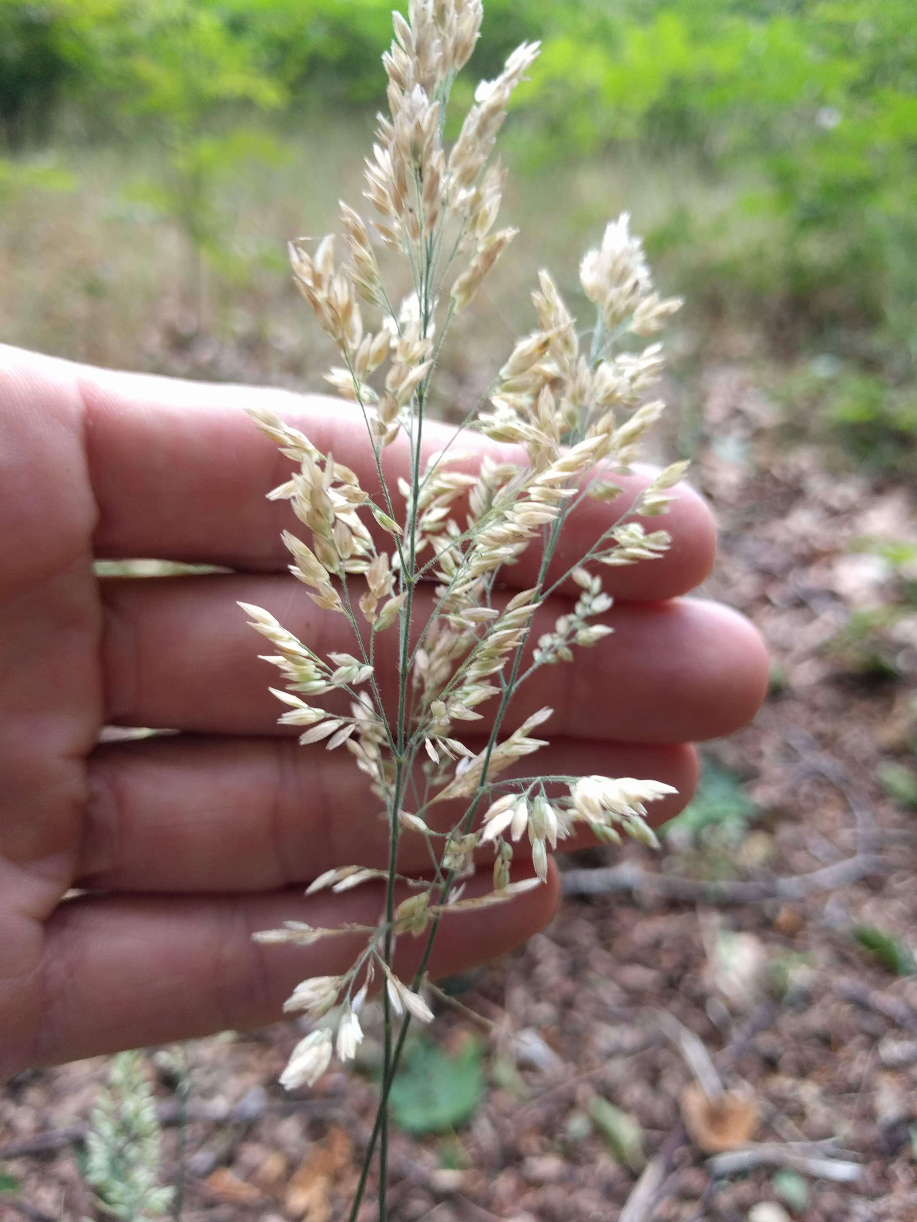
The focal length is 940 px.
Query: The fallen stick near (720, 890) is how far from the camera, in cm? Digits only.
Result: 37.4
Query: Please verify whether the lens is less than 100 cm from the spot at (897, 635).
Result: yep
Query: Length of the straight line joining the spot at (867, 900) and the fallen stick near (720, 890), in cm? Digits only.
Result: 5.7
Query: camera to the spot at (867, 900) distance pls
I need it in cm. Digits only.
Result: 37.0
